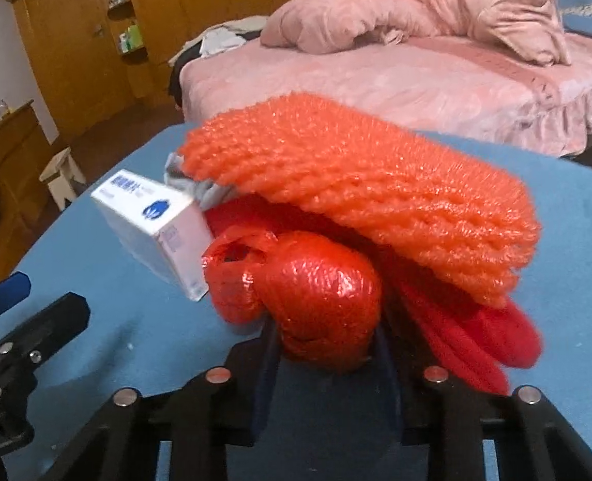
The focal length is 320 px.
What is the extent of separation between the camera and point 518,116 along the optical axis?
0.476 m

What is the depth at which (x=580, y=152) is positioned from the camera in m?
0.574

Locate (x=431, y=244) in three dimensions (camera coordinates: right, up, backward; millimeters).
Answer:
(40, -1, -89)

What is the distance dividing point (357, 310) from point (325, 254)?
2.1cm

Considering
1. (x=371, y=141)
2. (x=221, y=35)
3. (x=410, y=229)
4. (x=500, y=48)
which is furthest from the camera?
(x=221, y=35)

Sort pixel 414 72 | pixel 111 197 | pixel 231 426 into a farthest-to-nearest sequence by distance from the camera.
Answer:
pixel 414 72, pixel 111 197, pixel 231 426

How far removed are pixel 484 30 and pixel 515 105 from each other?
36.6 centimetres

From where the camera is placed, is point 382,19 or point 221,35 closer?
point 382,19

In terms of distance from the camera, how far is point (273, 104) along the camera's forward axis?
6.29 inches

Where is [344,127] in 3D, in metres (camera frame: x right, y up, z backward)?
(0.021, 0.051, -0.135)

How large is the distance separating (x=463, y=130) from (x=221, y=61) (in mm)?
884

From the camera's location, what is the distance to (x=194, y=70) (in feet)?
3.353

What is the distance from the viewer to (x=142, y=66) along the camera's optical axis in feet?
7.818

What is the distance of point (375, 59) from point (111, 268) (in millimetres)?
700

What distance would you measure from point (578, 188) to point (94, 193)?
0.372m

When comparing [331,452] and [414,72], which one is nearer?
[331,452]

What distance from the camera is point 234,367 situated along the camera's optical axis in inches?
3.30

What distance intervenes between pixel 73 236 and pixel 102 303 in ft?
0.436

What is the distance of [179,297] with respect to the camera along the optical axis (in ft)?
0.613

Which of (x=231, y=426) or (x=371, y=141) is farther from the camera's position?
(x=371, y=141)

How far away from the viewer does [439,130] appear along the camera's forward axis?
1.402 ft

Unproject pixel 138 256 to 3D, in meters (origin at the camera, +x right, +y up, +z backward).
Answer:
(-0.115, -0.012, -0.212)

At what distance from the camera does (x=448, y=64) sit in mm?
580
